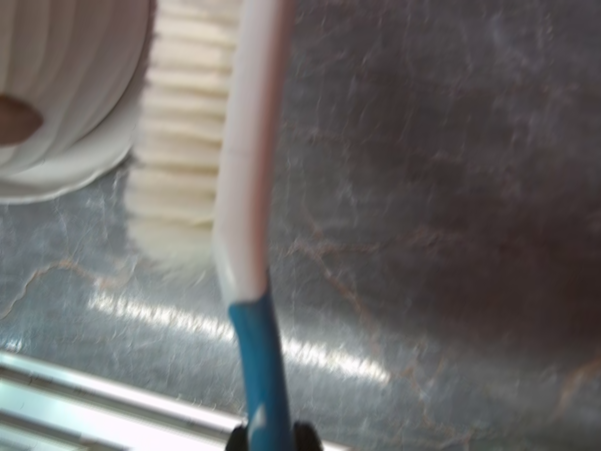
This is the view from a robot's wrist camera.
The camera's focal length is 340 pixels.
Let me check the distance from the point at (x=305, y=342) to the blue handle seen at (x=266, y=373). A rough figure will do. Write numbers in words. five inches
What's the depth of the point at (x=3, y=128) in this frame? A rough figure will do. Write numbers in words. five inches
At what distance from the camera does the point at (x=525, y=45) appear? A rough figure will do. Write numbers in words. eight inches
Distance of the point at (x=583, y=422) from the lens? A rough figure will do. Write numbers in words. eight inches
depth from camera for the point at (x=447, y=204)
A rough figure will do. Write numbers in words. eight inches
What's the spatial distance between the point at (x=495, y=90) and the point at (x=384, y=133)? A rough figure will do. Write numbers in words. two inches
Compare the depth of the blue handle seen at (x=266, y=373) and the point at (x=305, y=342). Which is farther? the point at (x=305, y=342)
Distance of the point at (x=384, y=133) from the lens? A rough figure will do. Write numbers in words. eight inches
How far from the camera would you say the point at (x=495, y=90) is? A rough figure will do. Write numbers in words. eight inches
